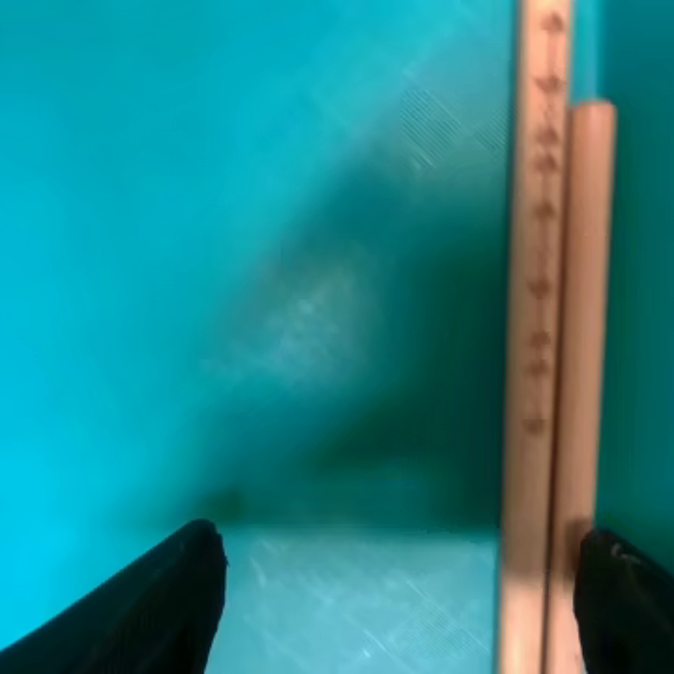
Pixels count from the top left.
finger alignment to the teal tray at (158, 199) (cm; count left and down as positive) = (+4, -5)
axial distance tip to the teal tray (cm) = 3
